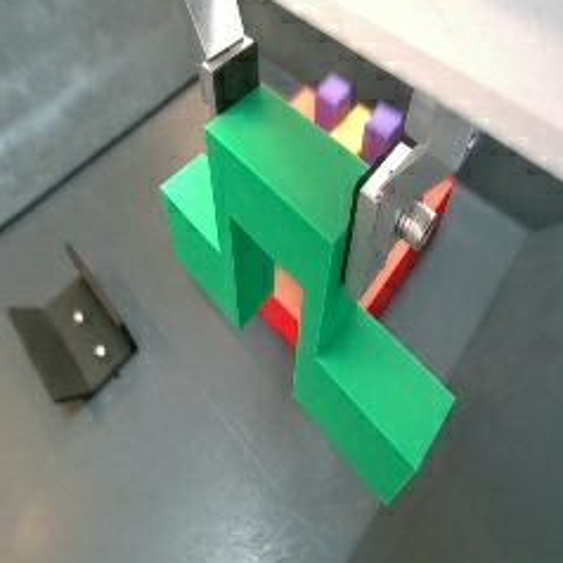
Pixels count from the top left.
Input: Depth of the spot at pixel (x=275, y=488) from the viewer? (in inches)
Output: I'd estimate 13.7 in.
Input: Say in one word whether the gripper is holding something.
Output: Yes
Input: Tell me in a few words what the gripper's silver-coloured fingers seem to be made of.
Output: Metal, with dark pads
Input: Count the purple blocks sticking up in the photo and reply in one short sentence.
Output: There are two purple blocks.
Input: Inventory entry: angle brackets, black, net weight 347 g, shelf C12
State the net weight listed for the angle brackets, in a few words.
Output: 347 g
